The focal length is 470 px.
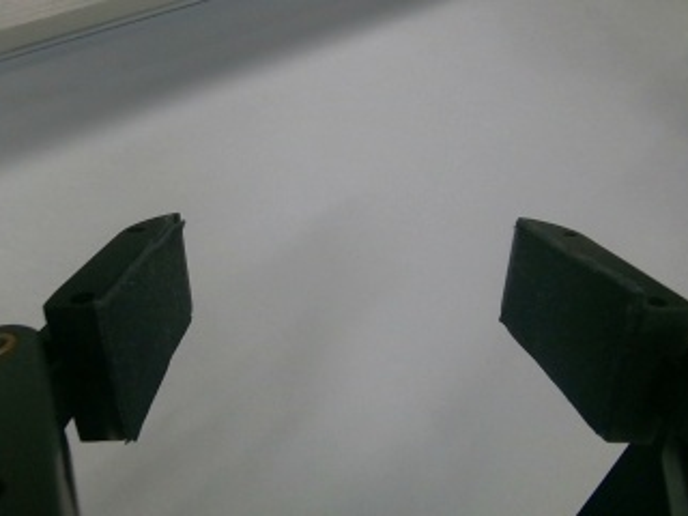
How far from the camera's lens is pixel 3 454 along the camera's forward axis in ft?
0.162

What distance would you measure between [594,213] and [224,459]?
0.683ft

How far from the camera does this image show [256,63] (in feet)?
0.732

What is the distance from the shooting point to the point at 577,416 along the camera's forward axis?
187 millimetres

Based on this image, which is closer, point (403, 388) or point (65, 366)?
point (65, 366)

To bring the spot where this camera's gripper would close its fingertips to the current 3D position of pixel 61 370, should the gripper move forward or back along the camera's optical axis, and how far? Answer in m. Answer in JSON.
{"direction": "back", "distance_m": 0.038}

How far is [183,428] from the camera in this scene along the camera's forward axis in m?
0.145

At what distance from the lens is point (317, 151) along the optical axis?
0.688 feet

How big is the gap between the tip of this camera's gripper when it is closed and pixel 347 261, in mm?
81

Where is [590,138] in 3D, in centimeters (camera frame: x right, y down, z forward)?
(13.6, -6.6, 26.6)

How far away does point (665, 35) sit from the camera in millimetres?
340

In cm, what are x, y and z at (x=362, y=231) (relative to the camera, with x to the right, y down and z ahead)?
(0.7, -1.1, 19.7)

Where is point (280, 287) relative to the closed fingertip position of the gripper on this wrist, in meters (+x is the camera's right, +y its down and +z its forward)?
(-0.022, 0.016, 0.068)

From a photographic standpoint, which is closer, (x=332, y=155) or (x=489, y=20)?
(x=332, y=155)

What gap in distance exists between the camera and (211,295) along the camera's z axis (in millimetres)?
167

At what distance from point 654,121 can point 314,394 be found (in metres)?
0.269

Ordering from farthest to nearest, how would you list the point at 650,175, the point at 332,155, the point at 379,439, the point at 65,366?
the point at 650,175, the point at 332,155, the point at 379,439, the point at 65,366

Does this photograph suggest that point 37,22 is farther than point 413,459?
Yes

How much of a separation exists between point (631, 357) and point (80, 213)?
0.171 m

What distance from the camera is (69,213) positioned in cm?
16.4

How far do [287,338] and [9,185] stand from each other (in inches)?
4.56

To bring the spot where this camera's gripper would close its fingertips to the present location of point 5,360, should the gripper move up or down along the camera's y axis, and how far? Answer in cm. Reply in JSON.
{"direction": "down", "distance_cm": 1.9}

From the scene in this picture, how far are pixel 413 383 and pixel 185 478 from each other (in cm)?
8.4

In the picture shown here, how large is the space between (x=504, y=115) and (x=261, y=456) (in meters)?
0.210

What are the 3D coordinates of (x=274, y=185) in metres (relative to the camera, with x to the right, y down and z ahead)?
(-0.030, -0.030, 0.195)

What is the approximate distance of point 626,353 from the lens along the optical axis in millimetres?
78

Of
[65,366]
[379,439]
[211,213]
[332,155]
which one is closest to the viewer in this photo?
[65,366]
